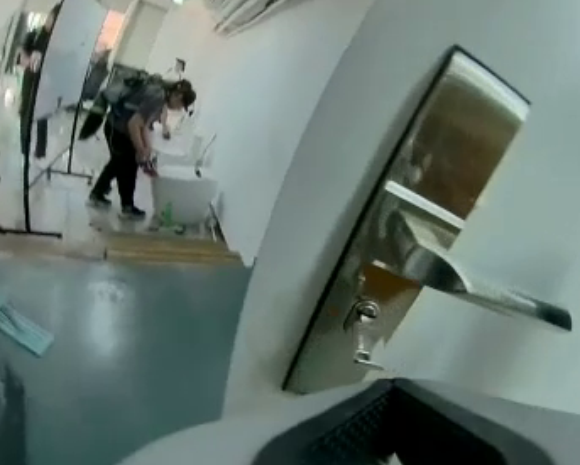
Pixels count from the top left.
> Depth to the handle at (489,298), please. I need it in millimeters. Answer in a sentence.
Measured from the camera, the handle at (489,298) is 102 mm away.
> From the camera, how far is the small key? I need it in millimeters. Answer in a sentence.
The camera's distance to the small key comes out to 178 mm.
